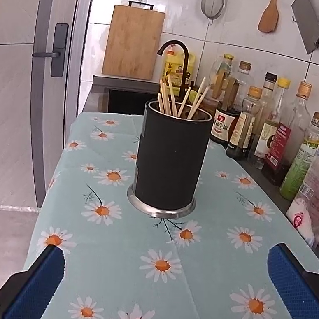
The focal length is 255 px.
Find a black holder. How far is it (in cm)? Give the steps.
Position in the image: (171, 158)
Opposite edges: (137, 154), (200, 167)
Apparent size = √((200 − 137)² + (167 − 154)²) = 64 px
Actual size ≈ 9.9 cm
Depth = focal length × actual size / apparent size = 255 × 9.9 / 64 = 39.4 cm
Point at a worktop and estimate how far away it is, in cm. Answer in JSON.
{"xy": [208, 313], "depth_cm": 26.2}
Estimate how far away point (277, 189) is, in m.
0.57
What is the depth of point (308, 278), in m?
0.08
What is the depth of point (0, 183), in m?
1.36
